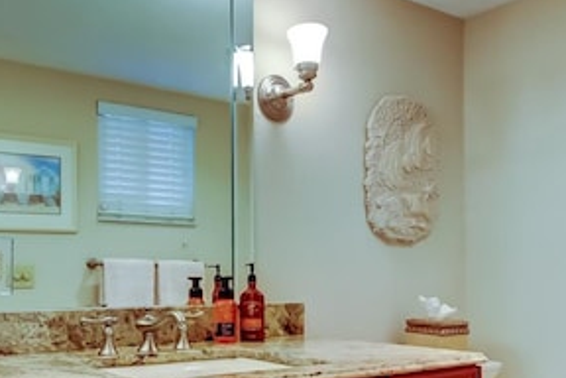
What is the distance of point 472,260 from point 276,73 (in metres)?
1.20

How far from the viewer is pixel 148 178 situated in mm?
1810

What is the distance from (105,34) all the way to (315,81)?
774 mm

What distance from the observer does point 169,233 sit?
72.5 inches

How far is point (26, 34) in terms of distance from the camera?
1613 mm

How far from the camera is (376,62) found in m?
2.46

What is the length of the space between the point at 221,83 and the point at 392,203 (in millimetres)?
831

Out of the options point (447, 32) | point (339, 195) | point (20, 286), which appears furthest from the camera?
point (447, 32)

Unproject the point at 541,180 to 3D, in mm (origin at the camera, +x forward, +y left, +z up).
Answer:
(2520, -968, 21)

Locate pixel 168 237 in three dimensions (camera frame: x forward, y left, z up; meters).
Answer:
(1.84, 0.35, -0.15)

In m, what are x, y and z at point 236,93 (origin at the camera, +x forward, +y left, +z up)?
(2.05, 0.16, 0.30)

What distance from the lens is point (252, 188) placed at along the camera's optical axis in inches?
80.2

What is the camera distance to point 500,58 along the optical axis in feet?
8.89

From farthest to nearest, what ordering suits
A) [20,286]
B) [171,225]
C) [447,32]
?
[447,32] > [171,225] > [20,286]

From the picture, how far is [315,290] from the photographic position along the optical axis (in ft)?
7.09

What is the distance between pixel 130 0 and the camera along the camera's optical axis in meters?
1.85

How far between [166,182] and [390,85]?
1058mm

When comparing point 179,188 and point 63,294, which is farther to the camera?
point 179,188

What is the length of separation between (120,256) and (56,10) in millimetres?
690

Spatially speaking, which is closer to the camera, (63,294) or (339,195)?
(63,294)

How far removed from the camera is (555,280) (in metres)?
2.45

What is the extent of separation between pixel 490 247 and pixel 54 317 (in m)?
1.82

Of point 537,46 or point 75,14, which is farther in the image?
point 537,46
